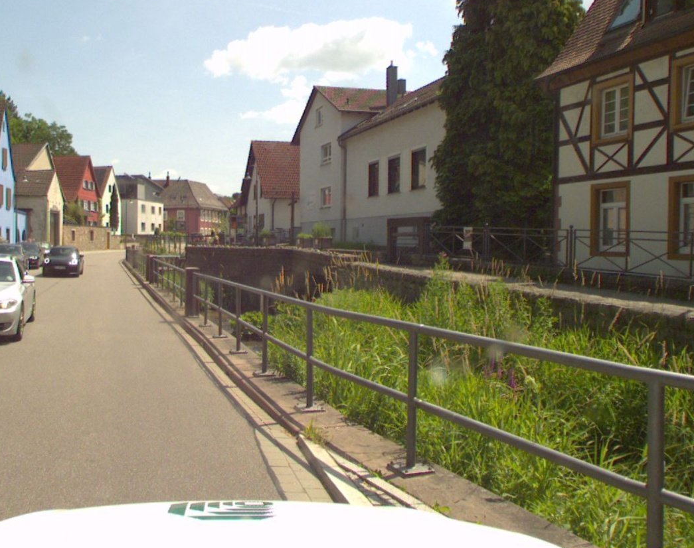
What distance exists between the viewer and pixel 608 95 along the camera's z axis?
61.7 ft

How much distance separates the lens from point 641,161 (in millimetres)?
17496

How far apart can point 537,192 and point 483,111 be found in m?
3.73

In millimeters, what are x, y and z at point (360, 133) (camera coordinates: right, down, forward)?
(386, -7633, 35999)

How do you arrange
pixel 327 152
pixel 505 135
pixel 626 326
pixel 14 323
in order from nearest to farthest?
pixel 626 326
pixel 14 323
pixel 505 135
pixel 327 152

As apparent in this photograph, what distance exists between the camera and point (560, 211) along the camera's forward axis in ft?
66.1

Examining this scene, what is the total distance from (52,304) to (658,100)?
16.1 meters

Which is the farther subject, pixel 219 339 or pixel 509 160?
pixel 509 160

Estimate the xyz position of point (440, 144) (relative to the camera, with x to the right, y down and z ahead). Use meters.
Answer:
(3.35, -5.09, 26.72)

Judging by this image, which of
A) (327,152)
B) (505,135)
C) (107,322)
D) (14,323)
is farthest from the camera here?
(327,152)

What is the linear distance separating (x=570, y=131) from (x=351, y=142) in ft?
62.2

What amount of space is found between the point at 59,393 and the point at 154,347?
3451 millimetres

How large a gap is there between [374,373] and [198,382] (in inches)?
95.5

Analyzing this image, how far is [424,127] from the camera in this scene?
29375mm

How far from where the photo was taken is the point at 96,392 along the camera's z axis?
6.72 metres

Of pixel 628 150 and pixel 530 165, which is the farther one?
pixel 530 165

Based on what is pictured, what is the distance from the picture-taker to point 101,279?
89.9 ft

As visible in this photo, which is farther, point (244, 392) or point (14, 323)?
point (14, 323)

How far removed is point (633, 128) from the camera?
58.4ft

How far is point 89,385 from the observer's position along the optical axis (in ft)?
22.7

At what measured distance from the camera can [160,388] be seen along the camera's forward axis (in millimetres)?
6932

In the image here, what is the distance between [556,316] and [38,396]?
719 centimetres

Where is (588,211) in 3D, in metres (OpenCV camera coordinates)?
(6.22, -1.68, 19.21)
